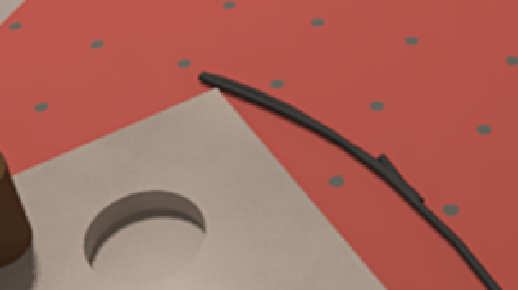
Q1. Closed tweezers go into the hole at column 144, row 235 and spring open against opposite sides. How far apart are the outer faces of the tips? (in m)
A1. 0.04

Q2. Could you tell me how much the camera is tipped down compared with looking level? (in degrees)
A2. 44

